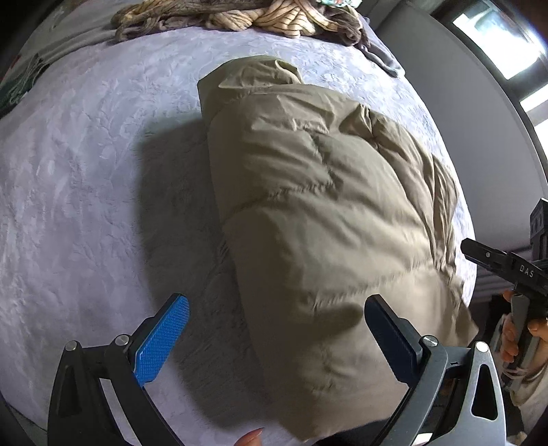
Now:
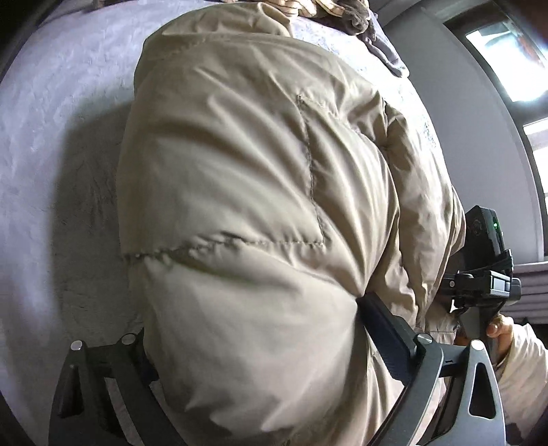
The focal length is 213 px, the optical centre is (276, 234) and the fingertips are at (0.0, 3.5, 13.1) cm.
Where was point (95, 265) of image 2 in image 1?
[179, 235]
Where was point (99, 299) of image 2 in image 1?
[183, 259]
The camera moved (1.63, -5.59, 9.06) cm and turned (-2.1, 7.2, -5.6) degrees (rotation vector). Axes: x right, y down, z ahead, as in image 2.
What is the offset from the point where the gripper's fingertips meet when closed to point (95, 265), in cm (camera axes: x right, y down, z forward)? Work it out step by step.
In image 1: (179, 235)
Lens distortion: too large to triangulate
Depth ≈ 12.7 cm
Right of the camera ≈ -15.1 cm
Down from the camera ≈ 2.6 cm
From the fingertips = (right, down, depth) - fingertips = (-15.1, 2.6, 12.7) - (0.0, 3.5, 13.1) = (-15.1, -0.9, -0.4) cm
Is that point where the fingertips would close? no
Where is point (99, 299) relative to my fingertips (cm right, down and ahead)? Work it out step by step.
In image 1: (183, 259)
Lens distortion: too large to triangulate
Depth ≈ 12.6 cm
Right of the camera ≈ -15.0 cm
Down from the camera ≈ 5.5 cm
From the fingertips = (right, down, depth) - fingertips = (-15.0, 5.5, 12.6) - (0.0, 3.5, 13.1) = (-15.0, 2.0, -0.5) cm
Is that point where the fingertips would close? no
